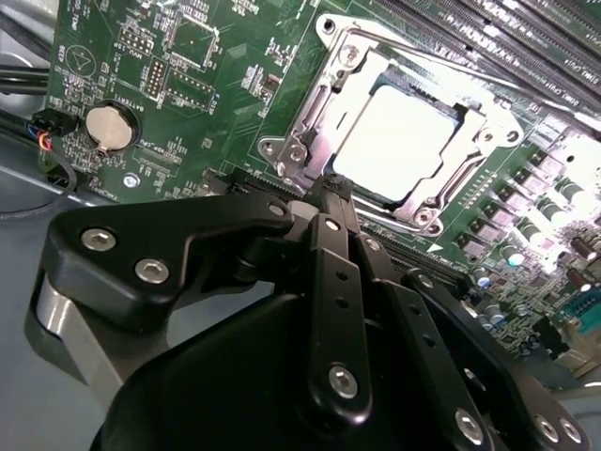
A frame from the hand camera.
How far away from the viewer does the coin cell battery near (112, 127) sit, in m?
Approximately 0.161 meters.
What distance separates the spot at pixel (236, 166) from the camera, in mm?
Its depth is about 176 millimeters.
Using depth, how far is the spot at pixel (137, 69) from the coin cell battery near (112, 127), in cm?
That's roughly 2.7 centimeters.
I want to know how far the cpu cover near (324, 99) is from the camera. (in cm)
Close to 15.2 centimeters.
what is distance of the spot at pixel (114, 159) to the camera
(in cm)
Its depth is about 17.6 centimeters.
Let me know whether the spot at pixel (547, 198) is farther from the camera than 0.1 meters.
yes
